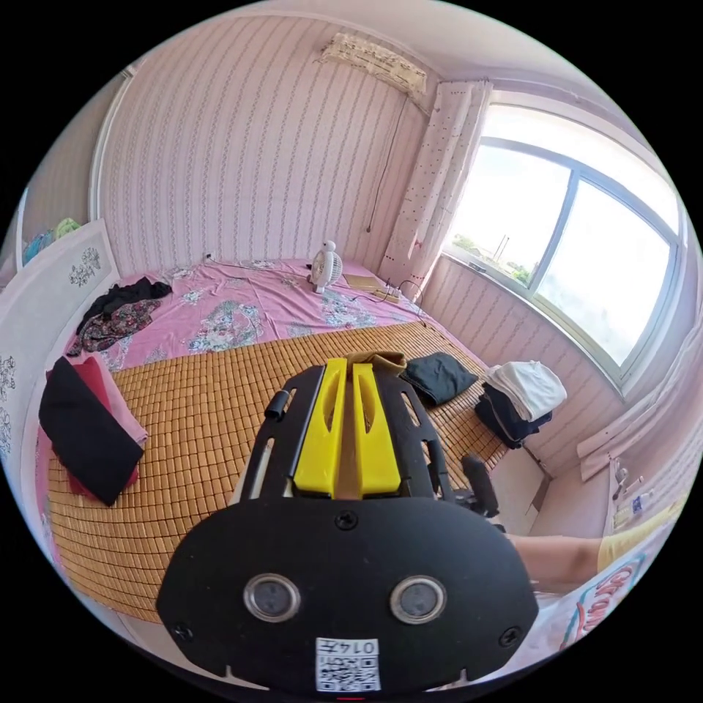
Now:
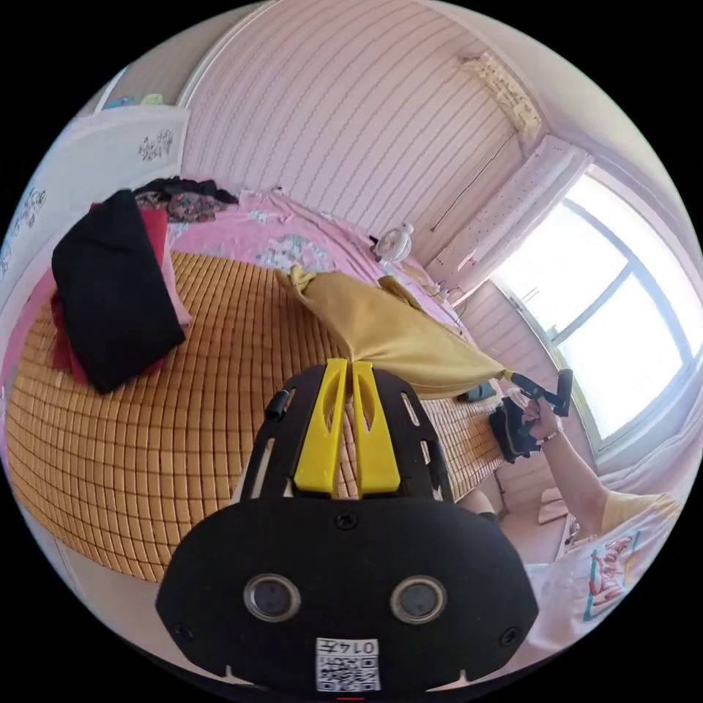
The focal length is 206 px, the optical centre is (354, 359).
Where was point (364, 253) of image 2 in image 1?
[299, 288]
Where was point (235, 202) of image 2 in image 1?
[169, 292]
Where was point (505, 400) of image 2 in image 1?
[485, 386]
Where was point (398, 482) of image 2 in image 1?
on the gripper
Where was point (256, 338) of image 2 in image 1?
[198, 431]
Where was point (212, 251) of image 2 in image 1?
[153, 357]
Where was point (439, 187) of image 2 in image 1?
[355, 187]
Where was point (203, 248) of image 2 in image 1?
[146, 357]
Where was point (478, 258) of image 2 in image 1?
[422, 237]
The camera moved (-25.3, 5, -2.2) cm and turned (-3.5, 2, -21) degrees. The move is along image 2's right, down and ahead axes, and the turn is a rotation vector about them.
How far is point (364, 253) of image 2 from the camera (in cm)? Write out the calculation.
Match in image 1: (299, 288)
Lens distortion: too large to triangulate
Estimated depth: about 122.2 cm
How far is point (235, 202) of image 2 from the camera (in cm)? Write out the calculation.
Match in image 1: (169, 292)
Lens distortion: too large to triangulate
Estimated depth: about 85.6 cm
